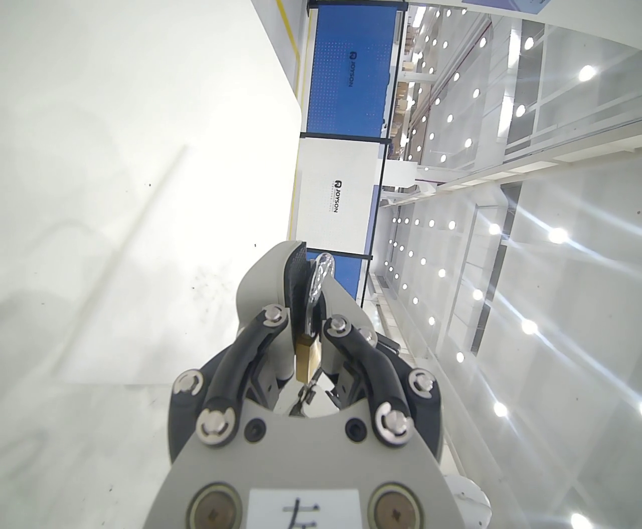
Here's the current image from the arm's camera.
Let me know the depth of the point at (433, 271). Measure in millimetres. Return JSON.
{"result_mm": 5522}
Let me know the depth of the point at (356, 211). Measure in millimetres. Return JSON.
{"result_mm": 2868}
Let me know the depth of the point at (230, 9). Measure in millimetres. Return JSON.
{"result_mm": 232}
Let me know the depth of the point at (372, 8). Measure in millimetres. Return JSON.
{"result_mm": 2389}
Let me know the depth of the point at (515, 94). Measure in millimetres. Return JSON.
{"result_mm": 3416}
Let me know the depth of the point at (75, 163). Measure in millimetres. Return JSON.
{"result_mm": 127}
